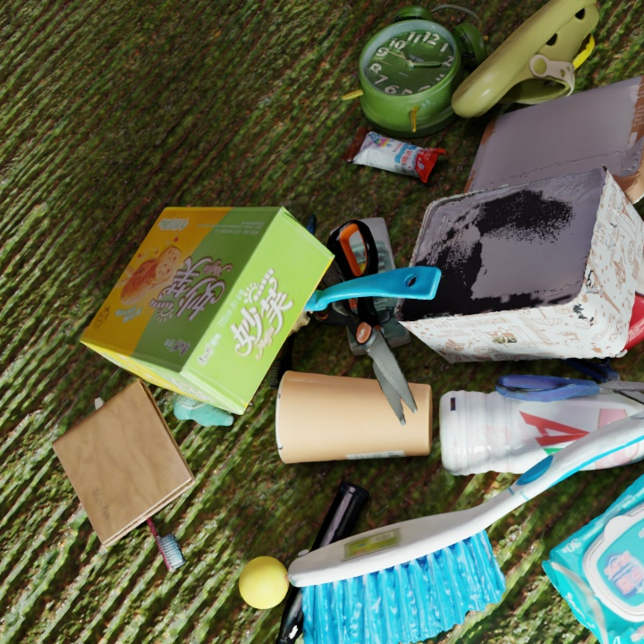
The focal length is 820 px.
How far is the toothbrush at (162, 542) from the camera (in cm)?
73.7
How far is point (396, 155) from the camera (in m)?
0.805
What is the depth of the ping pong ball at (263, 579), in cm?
65.9
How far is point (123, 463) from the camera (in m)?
0.716
